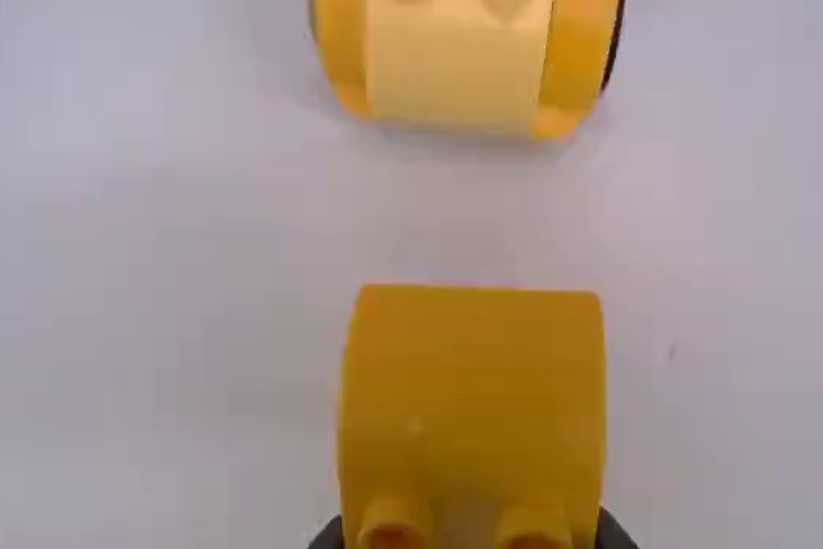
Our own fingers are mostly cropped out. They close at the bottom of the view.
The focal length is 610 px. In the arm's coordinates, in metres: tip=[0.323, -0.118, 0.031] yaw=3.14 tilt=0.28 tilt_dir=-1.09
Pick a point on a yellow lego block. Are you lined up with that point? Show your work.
Yellow lego block: pixel (472, 416)
Going straight down, the gripper lands at: (469, 543)
Gap right in the picture ≈ 0.003 m
Gap up in the picture ≈ 0.029 m
Picture right, in the arm's axes = (cos(yaw), sin(yaw)) = (cos(3.14), sin(3.14)) = (-1.000, 0.002)
Picture up, in the arm's axes = (-sin(yaw), cos(yaw)) = (-0.002, -1.000)
Move = gap right · picture right + gap up · picture up = 0.003 · (-1.000, 0.002) + 0.029 · (-0.002, -1.000) = (-0.003, -0.029) m
New position = tip + move = (0.323, -0.118) + (-0.003, -0.029) = (0.320, -0.147) m
Length of the move = √((-0.003)² + (-0.029)²) = 0.029 m
Lined up (within 0.02 m)? 0.029 ≥ 0.02, so no
